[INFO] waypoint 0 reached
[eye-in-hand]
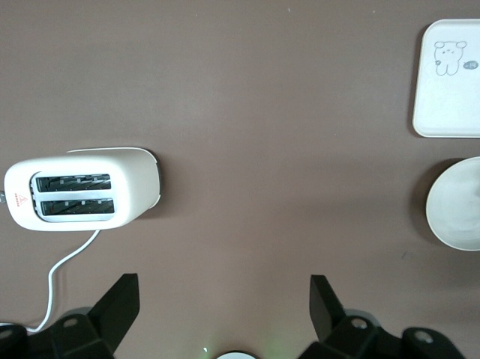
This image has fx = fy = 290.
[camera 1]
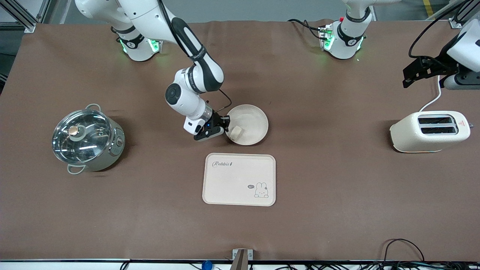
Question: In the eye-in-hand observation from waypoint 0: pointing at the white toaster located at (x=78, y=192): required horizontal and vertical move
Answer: left: 0.276 m, then up: 0.015 m

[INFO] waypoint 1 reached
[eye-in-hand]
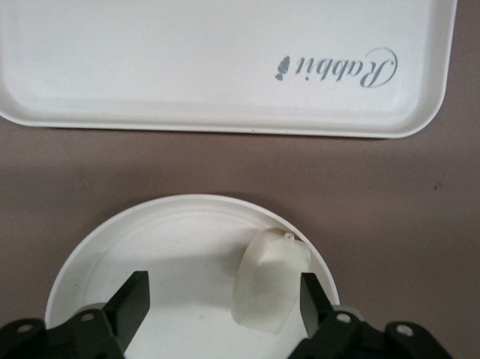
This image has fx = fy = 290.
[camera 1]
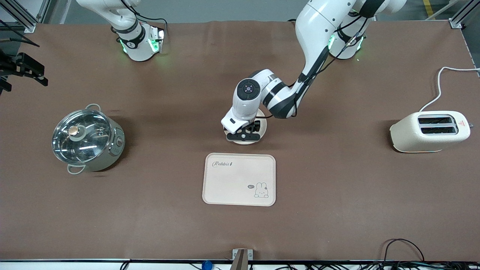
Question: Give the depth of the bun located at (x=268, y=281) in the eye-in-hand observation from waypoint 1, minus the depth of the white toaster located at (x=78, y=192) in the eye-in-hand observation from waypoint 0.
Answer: -0.332 m

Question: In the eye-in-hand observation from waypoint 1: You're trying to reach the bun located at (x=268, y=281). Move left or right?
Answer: right

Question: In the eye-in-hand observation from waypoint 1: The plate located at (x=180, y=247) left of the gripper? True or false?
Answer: true

